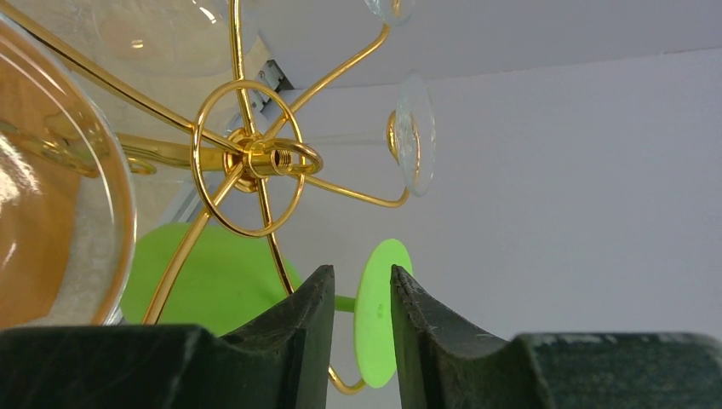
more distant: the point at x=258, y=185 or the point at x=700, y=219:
The point at x=700, y=219.
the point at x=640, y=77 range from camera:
41 cm.
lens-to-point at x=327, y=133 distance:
55 cm.
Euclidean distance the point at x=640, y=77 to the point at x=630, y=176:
14 cm.
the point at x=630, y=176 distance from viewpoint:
35 cm.
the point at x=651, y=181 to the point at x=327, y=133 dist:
39 cm.
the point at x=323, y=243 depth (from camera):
43 cm.
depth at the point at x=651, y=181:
34 cm.
